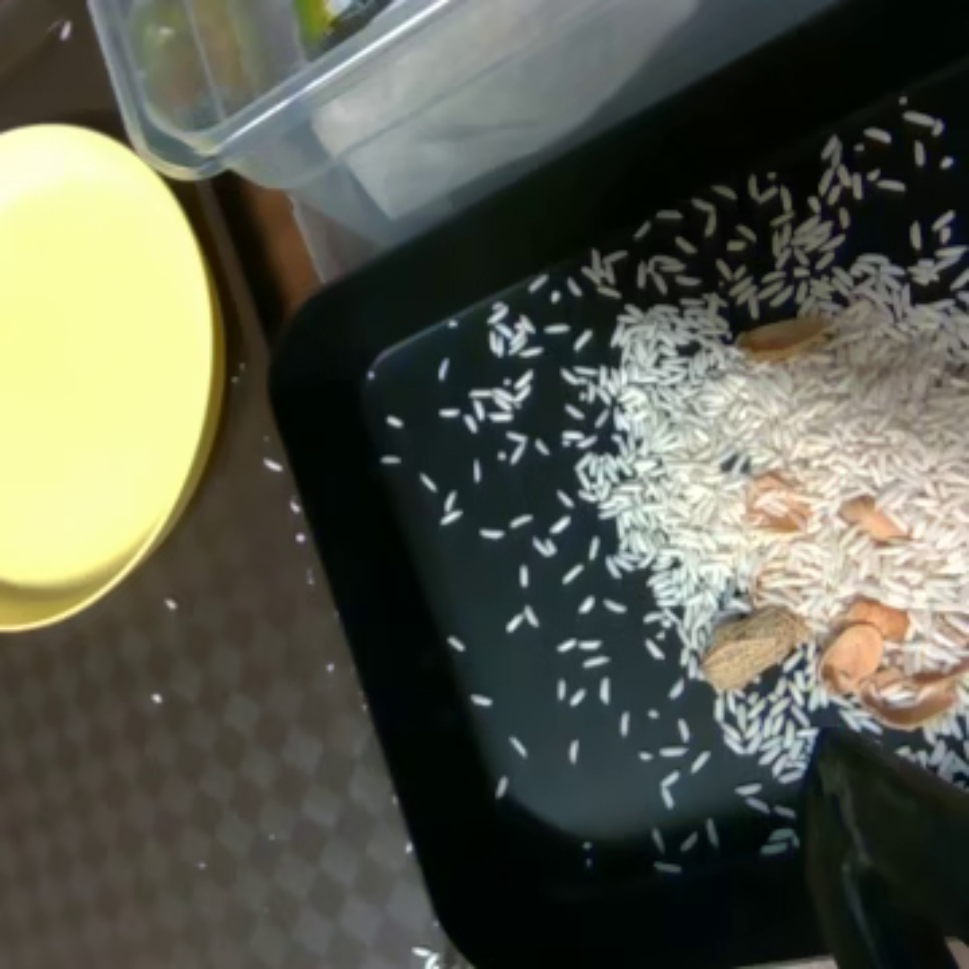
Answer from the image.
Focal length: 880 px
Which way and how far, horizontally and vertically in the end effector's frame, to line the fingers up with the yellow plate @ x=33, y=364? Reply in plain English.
The in-plane displacement from the gripper axis to the yellow plate @ x=33, y=364 amounts to 12.5 centimeters left and 2.6 centimeters down.
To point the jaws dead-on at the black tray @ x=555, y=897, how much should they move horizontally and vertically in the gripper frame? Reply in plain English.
The lateral and vertical move bringing the gripper in line with the black tray @ x=555, y=897 is 5.3 centimeters right and 13.1 centimeters down.
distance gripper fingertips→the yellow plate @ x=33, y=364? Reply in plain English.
Straight-line range from the fingertips to the yellow plate @ x=33, y=364: 27.9 centimeters.
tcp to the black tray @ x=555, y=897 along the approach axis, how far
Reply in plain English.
Projected onto the approach axis, the distance from the fingertips to the black tray @ x=555, y=897 comes to 9.8 centimeters.
